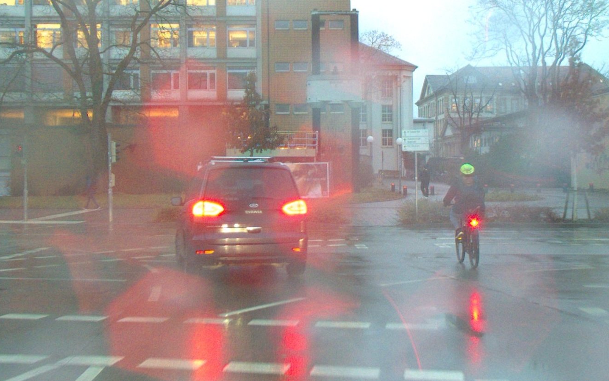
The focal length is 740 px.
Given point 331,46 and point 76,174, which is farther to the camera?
point 331,46

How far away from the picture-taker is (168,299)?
10070 millimetres

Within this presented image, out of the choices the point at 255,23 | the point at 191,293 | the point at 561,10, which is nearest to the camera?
the point at 191,293

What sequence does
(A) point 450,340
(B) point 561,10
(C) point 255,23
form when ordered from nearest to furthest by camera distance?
(A) point 450,340 → (B) point 561,10 → (C) point 255,23

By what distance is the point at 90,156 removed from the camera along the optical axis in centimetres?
5356

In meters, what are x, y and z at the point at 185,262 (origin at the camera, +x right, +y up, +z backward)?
(-1.62, -0.94, -10.25)

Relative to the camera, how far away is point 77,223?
1206 inches

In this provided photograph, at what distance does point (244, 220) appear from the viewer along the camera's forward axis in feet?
34.0

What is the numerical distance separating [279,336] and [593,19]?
5279 centimetres

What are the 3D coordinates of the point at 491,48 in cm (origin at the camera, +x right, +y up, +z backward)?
(1457, 1053, -5717)

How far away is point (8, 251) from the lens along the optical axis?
18.5 metres

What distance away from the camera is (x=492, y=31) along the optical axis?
192ft

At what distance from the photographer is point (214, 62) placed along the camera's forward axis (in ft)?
219

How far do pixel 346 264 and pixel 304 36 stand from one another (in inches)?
2275

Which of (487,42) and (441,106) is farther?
(487,42)

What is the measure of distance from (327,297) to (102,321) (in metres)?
3.48

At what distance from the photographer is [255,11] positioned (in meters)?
66.8

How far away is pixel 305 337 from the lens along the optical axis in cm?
1035

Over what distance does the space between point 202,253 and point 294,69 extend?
189 ft

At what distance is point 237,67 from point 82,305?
193ft

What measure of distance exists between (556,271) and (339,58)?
185 ft

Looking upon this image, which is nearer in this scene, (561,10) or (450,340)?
(450,340)

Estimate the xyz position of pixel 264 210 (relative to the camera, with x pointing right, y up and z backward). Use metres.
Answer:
(-0.55, -0.26, -10.43)
